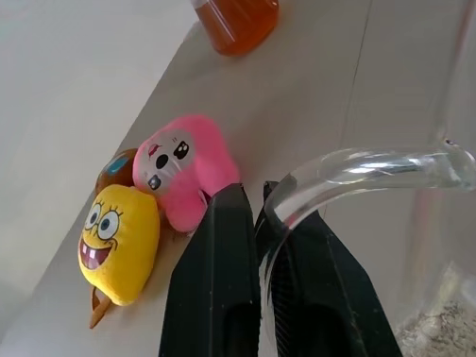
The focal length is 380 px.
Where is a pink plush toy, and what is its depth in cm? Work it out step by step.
Position in the image: (182, 164)
Opposite edges: (156, 197), (222, 137)
Apparent span = sqrt((222 - 156)^2 + (197 - 137)^2) = 89 px
Physical span ≈ 7.2 cm
Depth = focal length * physical span / apparent span = 380 * 7.2 / 89 = 30.7 cm
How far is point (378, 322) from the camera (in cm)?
6.0
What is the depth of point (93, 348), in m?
0.297
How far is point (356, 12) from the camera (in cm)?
33.5
